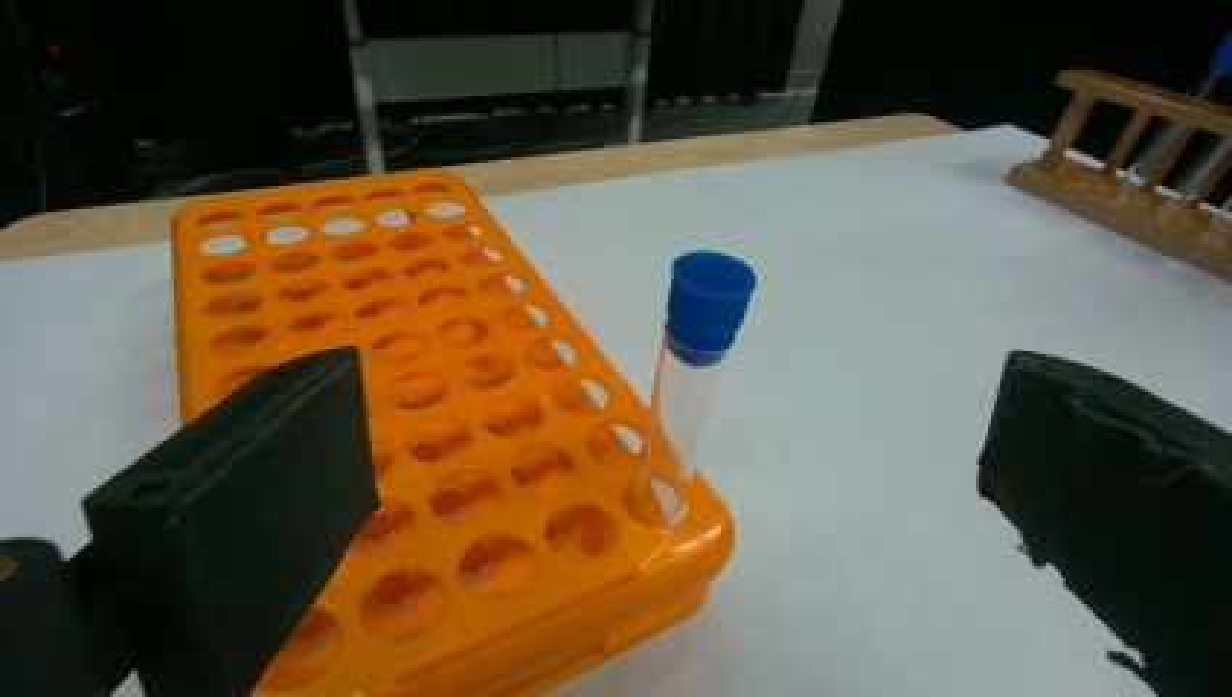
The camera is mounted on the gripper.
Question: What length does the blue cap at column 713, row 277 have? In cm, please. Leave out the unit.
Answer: 2.0

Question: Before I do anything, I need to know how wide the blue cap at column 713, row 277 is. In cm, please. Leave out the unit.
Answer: 1.5

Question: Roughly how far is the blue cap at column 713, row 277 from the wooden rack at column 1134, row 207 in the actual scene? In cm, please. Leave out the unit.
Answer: 48.0

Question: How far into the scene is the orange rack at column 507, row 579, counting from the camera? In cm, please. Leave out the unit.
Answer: 15.2

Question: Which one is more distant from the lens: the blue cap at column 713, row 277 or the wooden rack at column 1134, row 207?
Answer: wooden rack

